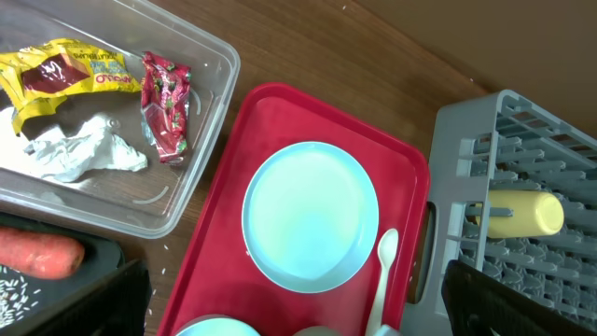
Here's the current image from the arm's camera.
fingertip-to-white spoon lateral offset: right: 12.6 centimeters
hand-frame displacement to the yellow wrapper @ (x=62, y=68): left: 21.2 centimeters; up: 3.5 centimeters; forward: 21.0 centimeters
sideways move to the white tissue wad: left: 20.2 centimeters
vertical gripper jog to the red wrapper @ (x=166, y=84) in wrist frame: up: 1.0 centimeters
the large pale blue plate @ (x=310, y=206) distance (gripper tips): 29.9 centimeters
remaining stroke from fingertips to the white tissue wad: 20.7 centimeters
the red wrapper @ (x=166, y=84) L/R of the gripper: left
camera range to the red wrapper @ (x=166, y=84): 33.0 centimeters
